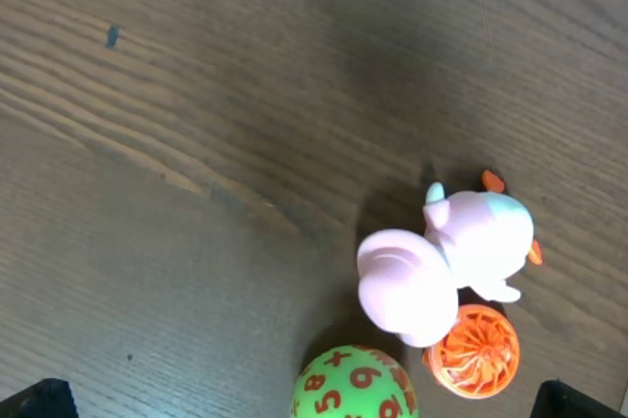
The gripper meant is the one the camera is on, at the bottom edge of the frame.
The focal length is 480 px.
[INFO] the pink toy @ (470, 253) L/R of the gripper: right
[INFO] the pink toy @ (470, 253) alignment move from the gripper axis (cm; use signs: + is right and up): 9.6, -5.0
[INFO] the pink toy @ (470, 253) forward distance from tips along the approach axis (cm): 15.8
